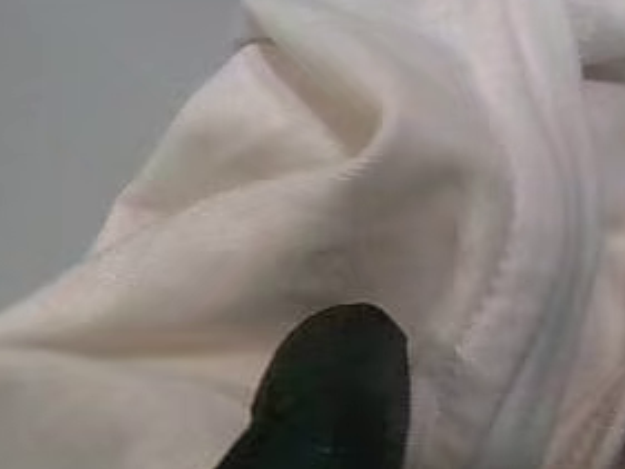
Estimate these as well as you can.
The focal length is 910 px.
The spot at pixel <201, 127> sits 140 mm from the camera.
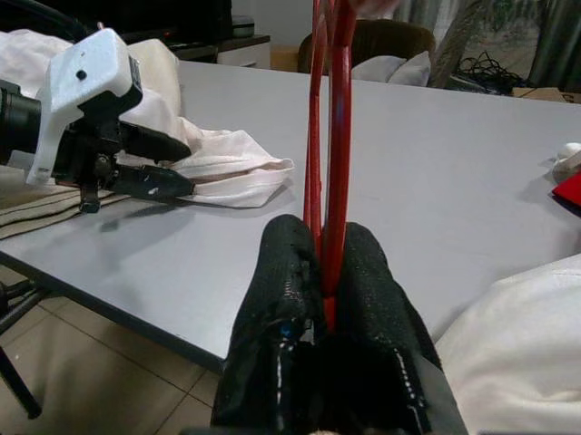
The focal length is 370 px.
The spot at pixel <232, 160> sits 333 mm from the camera.
